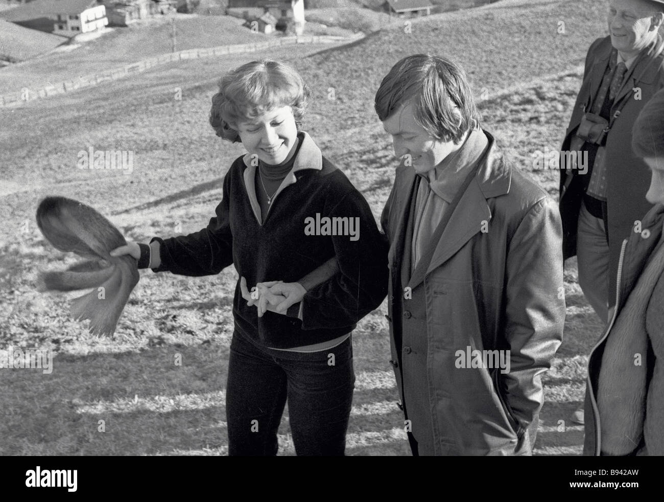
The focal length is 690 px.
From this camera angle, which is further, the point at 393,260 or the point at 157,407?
the point at 157,407

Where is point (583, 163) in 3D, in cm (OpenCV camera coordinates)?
(104, -36, 286)

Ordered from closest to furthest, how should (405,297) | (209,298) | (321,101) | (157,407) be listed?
(405,297)
(157,407)
(209,298)
(321,101)

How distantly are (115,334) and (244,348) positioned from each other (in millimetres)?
2173

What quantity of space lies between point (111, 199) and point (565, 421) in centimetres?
345

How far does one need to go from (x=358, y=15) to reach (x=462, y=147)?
3.14m

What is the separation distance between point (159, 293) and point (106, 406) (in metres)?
1.18

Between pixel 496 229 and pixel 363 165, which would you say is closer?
pixel 496 229

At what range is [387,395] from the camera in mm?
3488

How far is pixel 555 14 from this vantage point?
19.9 feet

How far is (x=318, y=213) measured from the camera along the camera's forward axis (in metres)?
1.99

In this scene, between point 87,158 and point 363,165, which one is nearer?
point 87,158

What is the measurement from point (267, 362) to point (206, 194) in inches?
136

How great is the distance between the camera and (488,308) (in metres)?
1.81

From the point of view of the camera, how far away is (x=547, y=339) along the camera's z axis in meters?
1.79

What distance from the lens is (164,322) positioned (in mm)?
4246

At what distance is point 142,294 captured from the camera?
14.8 ft

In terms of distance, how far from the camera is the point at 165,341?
4.07 metres

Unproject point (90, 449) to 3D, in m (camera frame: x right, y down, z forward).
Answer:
(-1.11, 0.91, 3.17)

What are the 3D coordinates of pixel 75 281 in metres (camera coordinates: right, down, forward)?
(-0.88, 0.11, 2.38)

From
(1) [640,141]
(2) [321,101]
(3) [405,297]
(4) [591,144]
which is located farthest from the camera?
(2) [321,101]

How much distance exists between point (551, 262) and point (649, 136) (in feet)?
1.23

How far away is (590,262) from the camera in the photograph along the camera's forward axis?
2.95m
